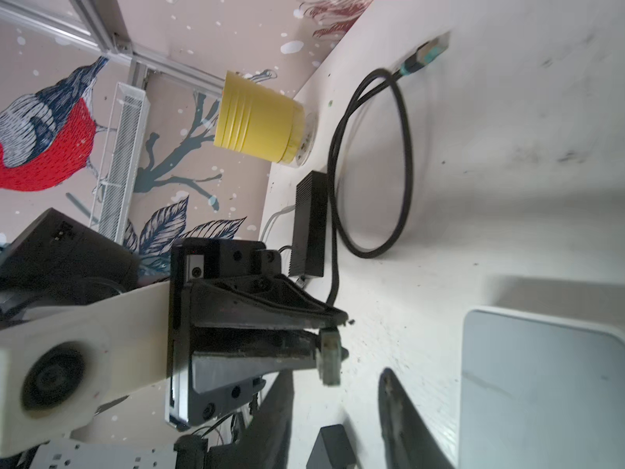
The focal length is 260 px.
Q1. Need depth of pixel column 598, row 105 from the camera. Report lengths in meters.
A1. Estimated at 0.110 meters.

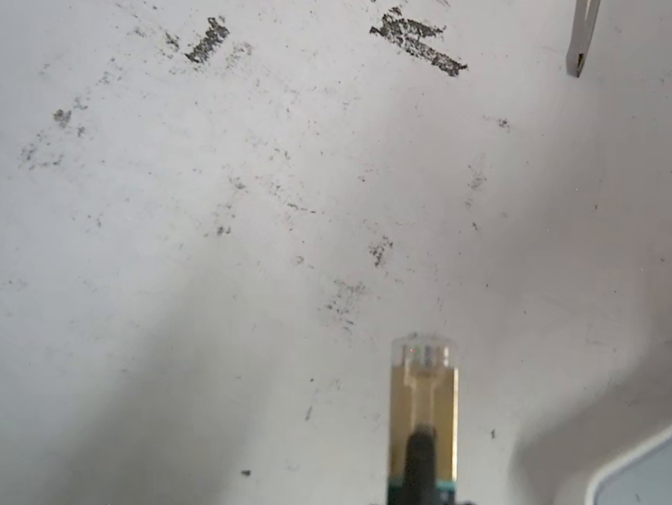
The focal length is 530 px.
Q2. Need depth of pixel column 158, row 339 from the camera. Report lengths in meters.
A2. Estimated at 0.178 meters.

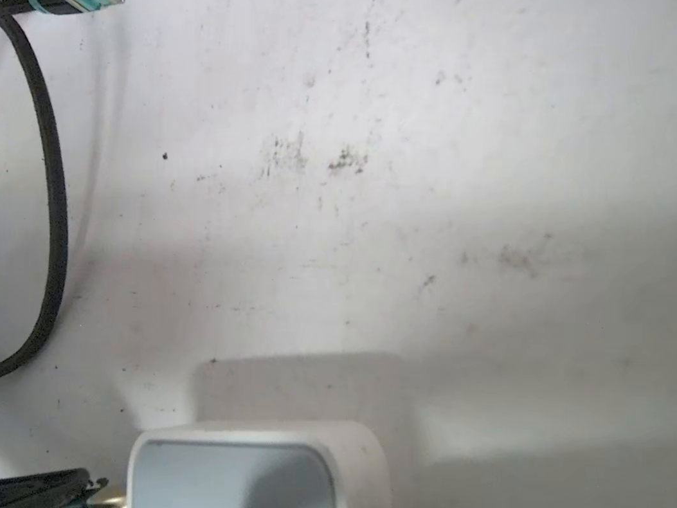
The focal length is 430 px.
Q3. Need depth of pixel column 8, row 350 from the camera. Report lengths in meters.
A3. Estimated at 0.200 meters.

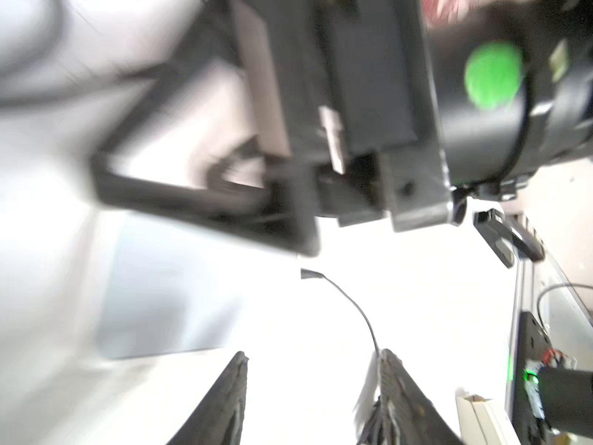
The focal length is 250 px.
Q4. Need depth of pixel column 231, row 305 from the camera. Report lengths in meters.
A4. Estimated at 0.164 meters.

